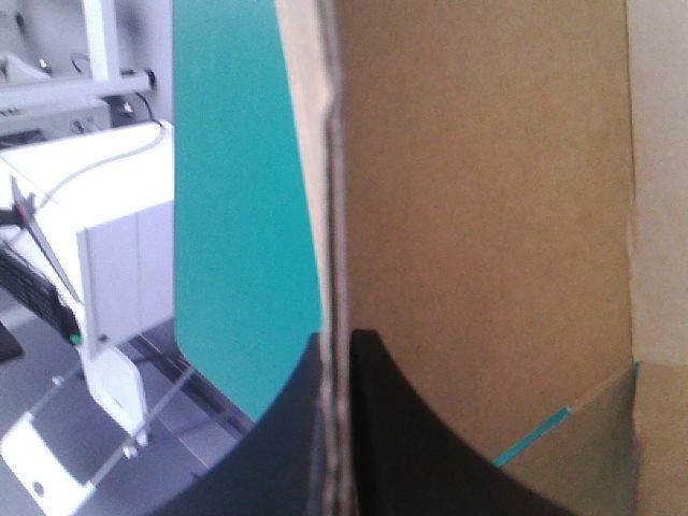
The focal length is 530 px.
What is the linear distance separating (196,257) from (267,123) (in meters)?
0.179

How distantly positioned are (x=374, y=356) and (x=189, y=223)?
430mm

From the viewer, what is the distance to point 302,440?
0.075 m

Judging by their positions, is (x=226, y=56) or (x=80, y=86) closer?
(x=226, y=56)

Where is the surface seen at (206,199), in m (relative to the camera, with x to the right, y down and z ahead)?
(-0.119, -0.029, 0.475)

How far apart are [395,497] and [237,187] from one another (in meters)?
0.398

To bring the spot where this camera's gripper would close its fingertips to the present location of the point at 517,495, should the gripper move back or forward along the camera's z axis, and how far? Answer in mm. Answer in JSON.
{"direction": "back", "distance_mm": 59}

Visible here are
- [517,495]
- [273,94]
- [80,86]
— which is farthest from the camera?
[80,86]

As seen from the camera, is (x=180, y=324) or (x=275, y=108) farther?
(x=180, y=324)

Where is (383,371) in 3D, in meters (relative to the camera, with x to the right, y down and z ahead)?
(0.008, 0.025, 0.096)

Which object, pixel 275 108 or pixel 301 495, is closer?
pixel 301 495

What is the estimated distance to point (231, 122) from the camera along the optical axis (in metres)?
0.421

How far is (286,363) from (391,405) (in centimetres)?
40.4

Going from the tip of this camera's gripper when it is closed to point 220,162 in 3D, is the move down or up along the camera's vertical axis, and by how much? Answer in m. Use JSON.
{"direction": "up", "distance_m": 0.089}

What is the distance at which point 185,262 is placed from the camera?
0.529 meters

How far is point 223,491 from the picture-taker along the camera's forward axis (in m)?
0.063

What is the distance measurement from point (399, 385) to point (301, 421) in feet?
0.063

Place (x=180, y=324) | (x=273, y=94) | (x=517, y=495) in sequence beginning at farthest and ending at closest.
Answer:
(x=180, y=324) → (x=273, y=94) → (x=517, y=495)

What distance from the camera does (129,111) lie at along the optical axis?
121.50 inches

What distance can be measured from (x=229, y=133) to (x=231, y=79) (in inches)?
1.71

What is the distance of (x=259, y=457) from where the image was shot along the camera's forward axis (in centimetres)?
7.1

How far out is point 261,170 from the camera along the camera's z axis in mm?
417

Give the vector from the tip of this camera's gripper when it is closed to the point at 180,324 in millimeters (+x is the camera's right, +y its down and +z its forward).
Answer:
(-173, 68, 451)

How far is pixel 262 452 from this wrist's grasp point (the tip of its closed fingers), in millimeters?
49

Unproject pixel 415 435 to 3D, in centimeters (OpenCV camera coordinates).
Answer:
(1.1, 2.9, 7.6)

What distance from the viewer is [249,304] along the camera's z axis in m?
0.482

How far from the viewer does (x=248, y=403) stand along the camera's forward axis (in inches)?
20.96
